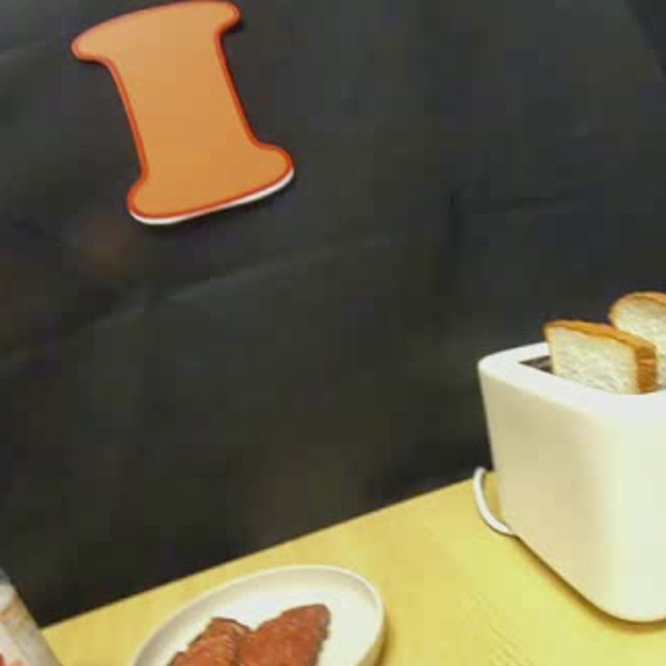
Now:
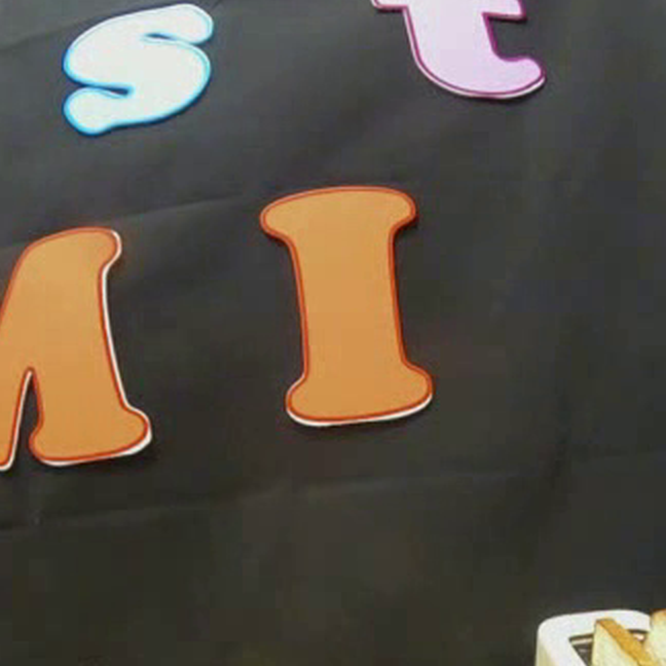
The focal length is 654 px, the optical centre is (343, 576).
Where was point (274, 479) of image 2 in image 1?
[131, 294]
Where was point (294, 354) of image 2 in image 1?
[129, 160]
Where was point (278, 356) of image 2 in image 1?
[111, 167]
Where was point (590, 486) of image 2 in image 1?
[492, 246]
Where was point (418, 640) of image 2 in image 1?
[338, 452]
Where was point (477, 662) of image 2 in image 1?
[419, 456]
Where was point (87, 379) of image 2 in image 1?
out of view
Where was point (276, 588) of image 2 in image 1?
[159, 422]
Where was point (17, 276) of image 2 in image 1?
out of view
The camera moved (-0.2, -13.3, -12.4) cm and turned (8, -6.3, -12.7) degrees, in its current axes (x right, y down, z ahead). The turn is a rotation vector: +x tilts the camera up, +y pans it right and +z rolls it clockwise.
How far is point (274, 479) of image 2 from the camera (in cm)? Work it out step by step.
In image 1: (131, 294)
Lens distortion: too large to triangulate
Depth by eye ≈ 74.0 cm
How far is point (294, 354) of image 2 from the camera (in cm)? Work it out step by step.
In image 1: (129, 160)
Lens distortion: too large to triangulate
Depth by eye ≈ 68.4 cm
